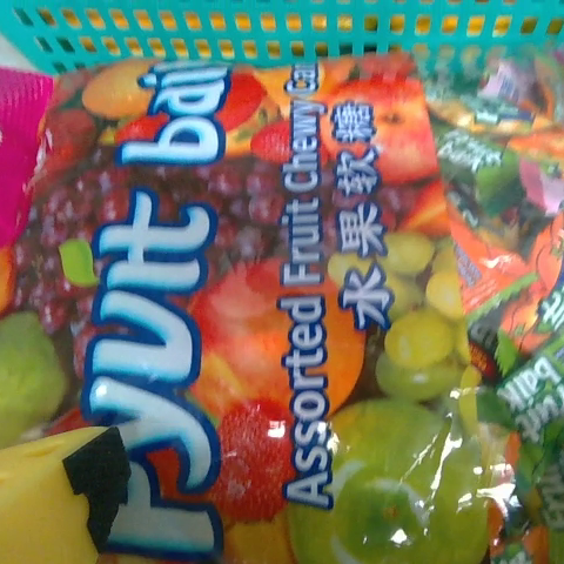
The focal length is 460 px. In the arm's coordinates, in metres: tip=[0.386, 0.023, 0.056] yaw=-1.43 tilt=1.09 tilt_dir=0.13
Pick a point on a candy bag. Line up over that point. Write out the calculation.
Candy bag: at (274, 295)
Spot straight below the gripper: (350, 459)
Offset right in the picture ≈ -0.018 m
Offset up in the picture ≈ 0.034 m
Picture right, in the arm's axes = (cos(yaw), sin(yaw)) = (cos(-1.43), sin(-1.43)) = (0.140, -0.990)
Picture up, in the arm's axes = (-sin(yaw), cos(yaw)) = (0.990, 0.140)
Move = offset right · picture right + offset up · picture up = -0.018 · (0.140, -0.990) + 0.034 · (0.990, 0.140) = (0.031, 0.023) m
New position = tip + move = (0.386, 0.023) + (0.031, 0.023) = (0.417, 0.046) m
Distance to move = √(0.031² + 0.023²) = 0.039 m
Already lined up (within 0.02 m)? 0.039 ≥ 0.02, so no
